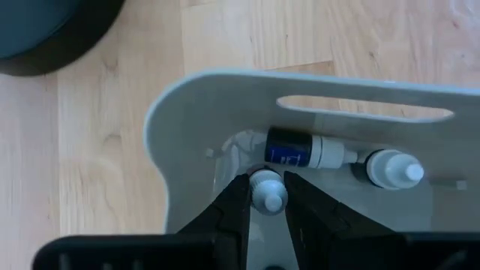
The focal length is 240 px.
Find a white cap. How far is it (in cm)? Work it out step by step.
Pixel: (395, 172)
Edges: (395, 150), (395, 189)
Size in the image = 189 − 150 = 39 px
Real size ≈ 1.6 cm
Depth = focal length × real size / size in the image = 240 × 1.6 / 39 = 9.8 cm
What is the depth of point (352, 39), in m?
0.14
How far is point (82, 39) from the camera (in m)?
0.15
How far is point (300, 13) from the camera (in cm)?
14.6
